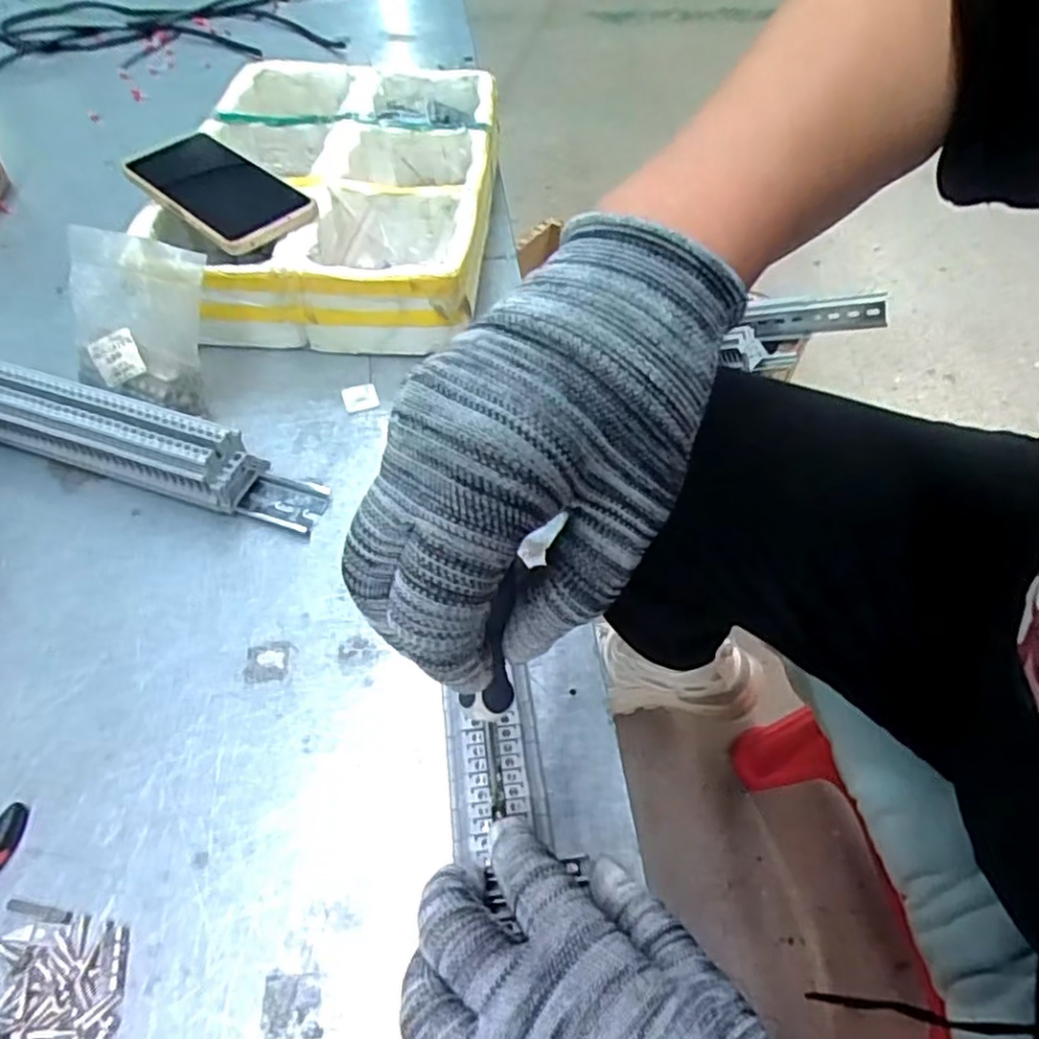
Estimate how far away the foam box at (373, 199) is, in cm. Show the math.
Edge pixels: (200, 128), (498, 128)
Physical size ≈ 26.7 cm
Size in pixels = 498 - 200 = 298 px
Focal length ≈ 680 px
Distance = focal length · physical size / size in pixels = 680 · 26.7 / 298 = 60.9 cm
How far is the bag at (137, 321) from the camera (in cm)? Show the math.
Edge pixels: (70, 226), (203, 414)
Physical size ≈ 15.9 cm
Size in pixels = √((203 - 70)² + (414 - 226)²) = 230 px
Distance = focal length · physical size / size in pixels = 680 · 15.9 / 230 = 47.0 cm
